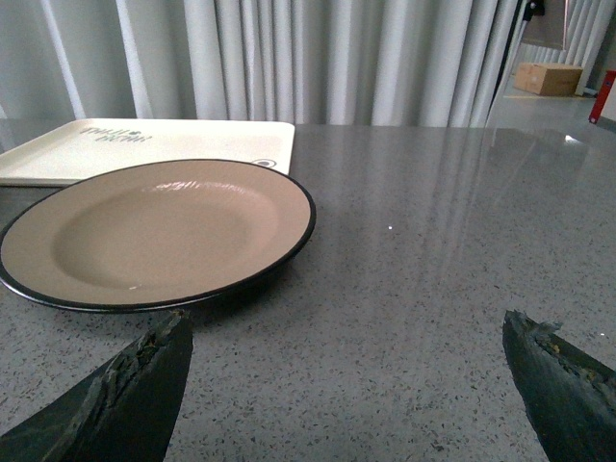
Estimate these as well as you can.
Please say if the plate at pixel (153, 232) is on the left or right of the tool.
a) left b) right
a
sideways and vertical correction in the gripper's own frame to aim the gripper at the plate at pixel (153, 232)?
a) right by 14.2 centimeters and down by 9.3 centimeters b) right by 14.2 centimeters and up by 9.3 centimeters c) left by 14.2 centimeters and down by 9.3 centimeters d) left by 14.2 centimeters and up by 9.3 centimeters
c
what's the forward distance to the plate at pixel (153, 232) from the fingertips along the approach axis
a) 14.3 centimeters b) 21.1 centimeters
b
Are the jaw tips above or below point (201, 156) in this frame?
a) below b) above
a
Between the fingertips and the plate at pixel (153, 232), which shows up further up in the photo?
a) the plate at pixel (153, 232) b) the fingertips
a
